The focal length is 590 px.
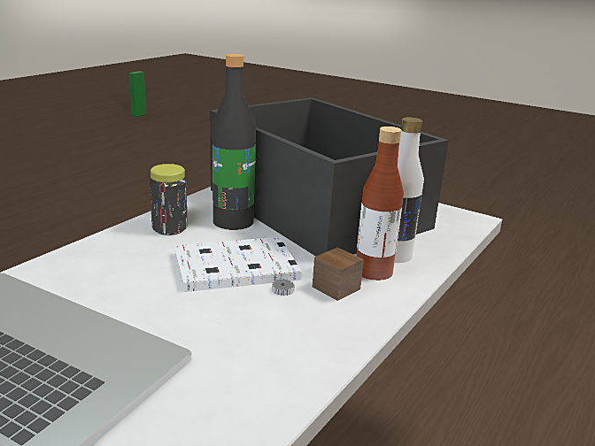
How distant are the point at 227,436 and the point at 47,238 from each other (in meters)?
1.98

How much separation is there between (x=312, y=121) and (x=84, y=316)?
0.72 meters

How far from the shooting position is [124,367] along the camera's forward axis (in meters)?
0.68

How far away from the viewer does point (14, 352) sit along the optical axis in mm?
688

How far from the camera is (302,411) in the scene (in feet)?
2.12

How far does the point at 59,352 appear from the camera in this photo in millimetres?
693

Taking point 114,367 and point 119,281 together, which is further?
point 119,281

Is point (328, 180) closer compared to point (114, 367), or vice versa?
point (114, 367)

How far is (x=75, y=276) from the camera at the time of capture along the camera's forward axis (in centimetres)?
88.2

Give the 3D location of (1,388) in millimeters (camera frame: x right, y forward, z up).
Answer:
(-322, 630, -180)

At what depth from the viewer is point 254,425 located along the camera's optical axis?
62.2cm

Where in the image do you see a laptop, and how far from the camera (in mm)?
(15, 366), 665 mm

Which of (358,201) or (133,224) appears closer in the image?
(358,201)

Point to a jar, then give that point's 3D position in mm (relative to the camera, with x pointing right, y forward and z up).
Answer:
[168, 199], at (-218, 996, 40)

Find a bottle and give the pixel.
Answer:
[382, 210]

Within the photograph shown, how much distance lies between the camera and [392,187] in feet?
2.85

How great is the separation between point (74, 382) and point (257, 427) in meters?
0.21

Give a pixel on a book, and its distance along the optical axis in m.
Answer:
[235,264], 0.912 m

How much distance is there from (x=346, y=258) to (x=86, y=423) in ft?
1.40

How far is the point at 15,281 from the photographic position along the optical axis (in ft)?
2.74

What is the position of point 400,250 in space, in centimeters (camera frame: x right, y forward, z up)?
(16.7, 97.1, -4.5)
